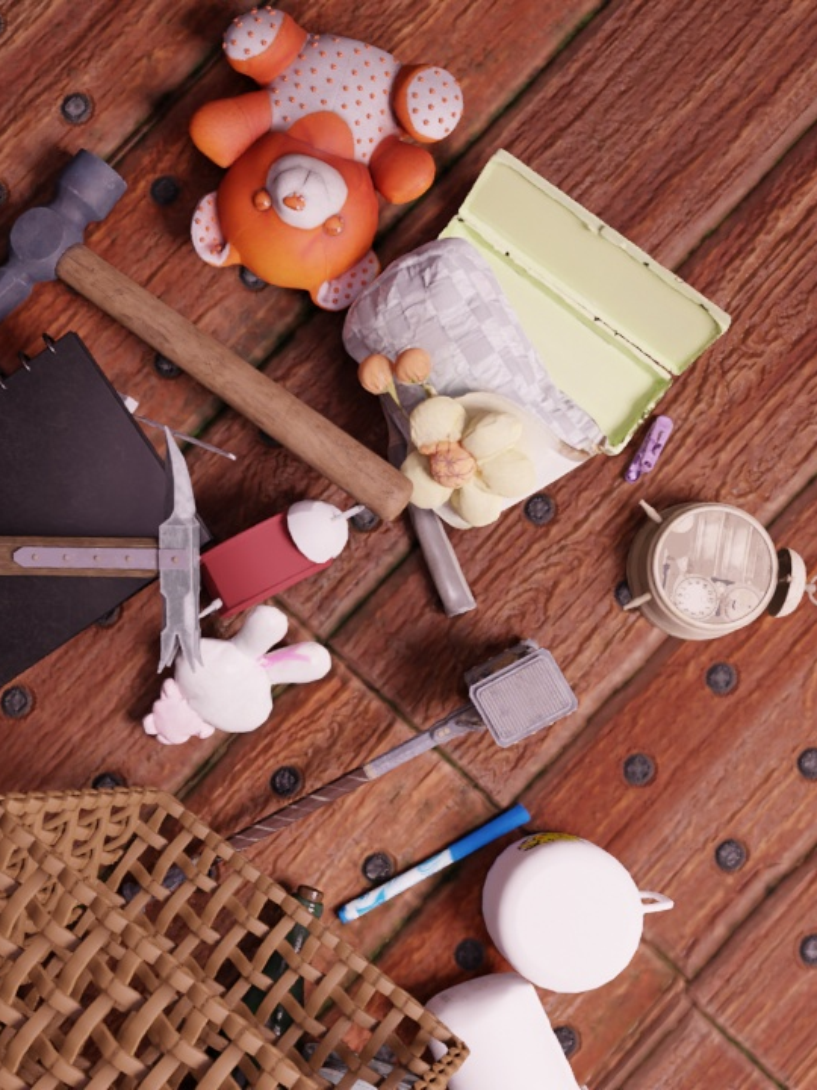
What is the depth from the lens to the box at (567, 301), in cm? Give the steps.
Edge pixels: (448, 222), (667, 390)
True span across the view ≈ 18.3 cm
Span in pixels = √((667 - 448)² + (390 - 222)²) = 276 px
Focal length ≈ 1390 px
Depth = focal length · true span / span in pixels = 1390 · 18.3 / 276 = 92.2 cm
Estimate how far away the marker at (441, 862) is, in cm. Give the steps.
Edge pixels: (338, 918), (526, 810)
True span across the view ≈ 14.3 cm
Span in pixels = √((526 - 338)² + (918 - 810)²) = 217 px
Depth = focal length · true span / span in pixels = 1390 · 14.3 / 217 = 91.6 cm
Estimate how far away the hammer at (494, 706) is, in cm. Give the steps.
Edge pixels: (233, 847), (561, 668)
True span across the view ≈ 23.9 cm
Span in pixels = √((561 - 233)² + (847 - 668)²) = 374 px
Depth = focal length · true span / span in pixels = 1390 · 23.9 / 374 = 88.8 cm
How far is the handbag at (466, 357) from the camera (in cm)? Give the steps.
Edge pixels: (396, 259), (547, 485)
True span across the view ≈ 17.1 cm
Span in pixels = √((547 - 396)² + (485 - 259)²) = 272 px
Depth = focal length · true span / span in pixels = 1390 · 17.1 / 272 = 87.4 cm
